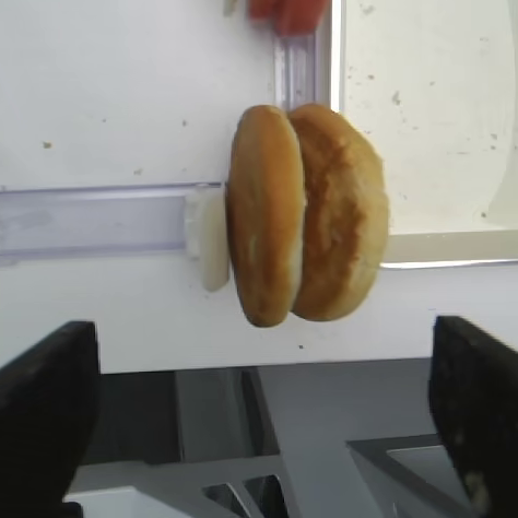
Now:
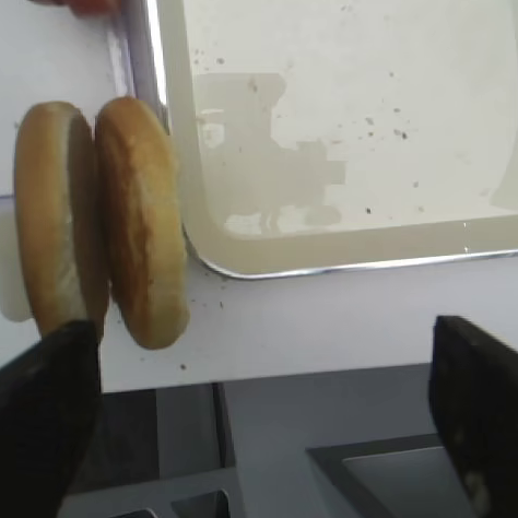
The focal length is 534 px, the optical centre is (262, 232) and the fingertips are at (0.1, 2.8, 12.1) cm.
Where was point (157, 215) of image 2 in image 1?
[372, 203]
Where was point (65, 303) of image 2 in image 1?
[292, 272]
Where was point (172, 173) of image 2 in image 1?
[380, 169]
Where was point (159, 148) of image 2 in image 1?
[367, 148]
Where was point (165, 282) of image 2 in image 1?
[370, 260]
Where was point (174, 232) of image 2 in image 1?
[384, 218]
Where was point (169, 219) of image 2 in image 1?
[381, 207]
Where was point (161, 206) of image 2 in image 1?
[374, 196]
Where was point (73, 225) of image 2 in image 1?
[303, 208]
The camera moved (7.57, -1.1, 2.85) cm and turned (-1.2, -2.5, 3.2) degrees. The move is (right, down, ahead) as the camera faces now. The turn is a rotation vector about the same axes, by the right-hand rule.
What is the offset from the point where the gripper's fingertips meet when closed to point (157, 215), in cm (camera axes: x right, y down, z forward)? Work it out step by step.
Same point in image 1: (372, 203)
Lens distortion: small
With the camera's turn undone = (372, 203) rotated by (1.2, 2.5, -3.2) degrees = (395, 185)
Disparity in x = 395 - 157 = 238 px
Pixels from centre = 395 - 262 = 133 px
Depth = (focal length * move right - pixels from centre * move ahead) / disparity = (534 * 7.57 - 133 * 2.85) / 238 = (4042.38 - 379.05) / 238 = 3663.33 / 238 = 15.4 cm
Right of the camera = (x - centre x) * depth / focal length = (157 - 262) * 15.4 / 534 = -3.0 cm
Down from the camera = (y - centre y) * depth / focal length = (215 - 232) * 15.4 / 534 = -0.5 cm
Offset = (right, down, depth) - fingertips = (-3.0, -0.5, 15.4) - (0.1, 2.8, 12.1) = (-3.1, -3.3, 3.3) cm
Between the fingers? no
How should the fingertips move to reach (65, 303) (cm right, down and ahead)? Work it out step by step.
Same point in image 1: (292, 272)
Lens distortion: small
With the camera's turn undone = (292, 272) rotated by (1.2, 2.5, -3.2) degrees = (317, 259)
Disparity in x = 317 - 65 = 252 px
Pixels from centre = 317 - 262 = 55 px
Depth = (focal length * move right - pixels from centre * move ahead) / disparity = (534 * 7.57 - 55 * 2.85) / 252 = (4042.38 - 156.75) / 252 = 3885.63 / 252 = 15.4 cm
Right of the camera = (x - centre x) * depth / focal length = (65 - 262) * 15.4 / 534 = -5.7 cm
Down from the camera = (y - centre y) * depth / focal length = (303 - 232) * 15.4 / 534 = 2.0 cm
Offset = (right, down, depth) - fingertips = (-5.7, 2.0, 15.4) - (0.1, 2.8, 12.1) = (-5.8, -0.8, 3.3) cm
Between the fingers? no
